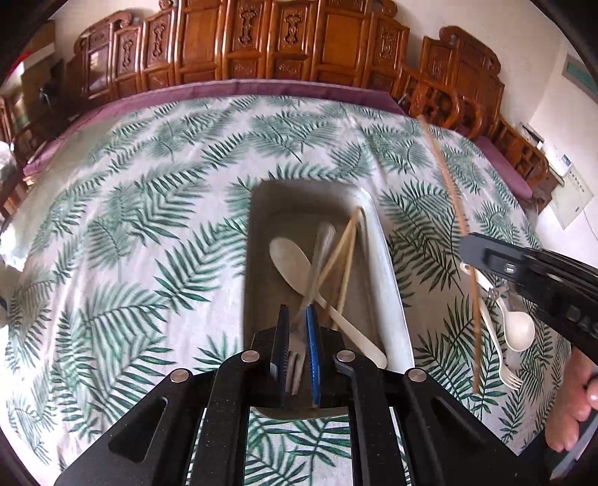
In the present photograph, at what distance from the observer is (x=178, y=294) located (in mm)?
201

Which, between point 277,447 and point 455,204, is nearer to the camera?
point 277,447

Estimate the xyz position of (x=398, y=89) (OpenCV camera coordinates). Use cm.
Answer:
(51.6, -84.7, 87.3)

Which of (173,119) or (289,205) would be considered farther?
(173,119)

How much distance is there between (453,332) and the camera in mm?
209

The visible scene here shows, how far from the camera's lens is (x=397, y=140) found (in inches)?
16.41

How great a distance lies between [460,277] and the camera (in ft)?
0.82

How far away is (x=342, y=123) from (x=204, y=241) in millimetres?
371

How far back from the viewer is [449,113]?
0.58 metres

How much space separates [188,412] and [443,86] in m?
1.02

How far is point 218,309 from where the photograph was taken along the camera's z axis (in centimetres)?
19.9

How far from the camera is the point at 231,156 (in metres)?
0.32

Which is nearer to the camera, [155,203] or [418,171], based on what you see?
[155,203]

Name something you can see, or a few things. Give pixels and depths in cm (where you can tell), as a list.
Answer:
- white fork (501, 359)
- white spoon (518, 329)
- tray (389, 269): 18.3 cm
- pale spoon (295, 269): 21.1 cm
- metal fork (318, 258): 23.2 cm
- counter (150, 209): 25.1 cm

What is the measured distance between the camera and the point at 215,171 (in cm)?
29.7

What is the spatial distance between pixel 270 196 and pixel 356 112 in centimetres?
40.8

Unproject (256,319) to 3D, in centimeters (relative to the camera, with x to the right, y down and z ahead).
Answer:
(-3.8, 5.8, 19.8)

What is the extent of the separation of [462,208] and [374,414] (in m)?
0.41
